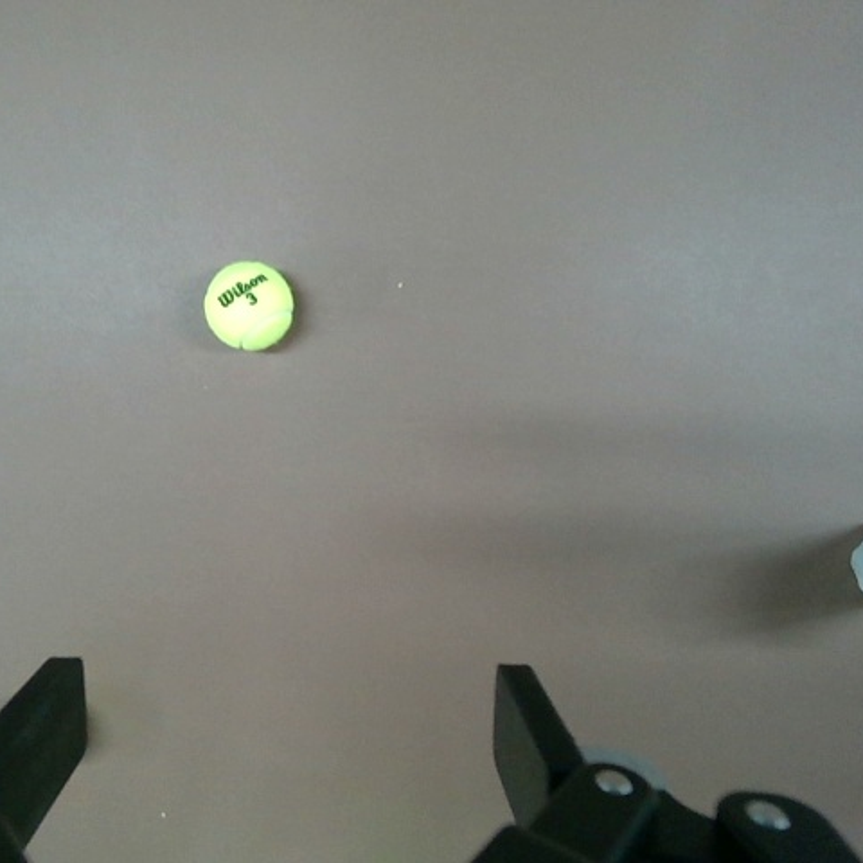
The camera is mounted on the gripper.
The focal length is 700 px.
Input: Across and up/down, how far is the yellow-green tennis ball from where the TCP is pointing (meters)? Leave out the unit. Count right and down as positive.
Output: -0.055, -0.136
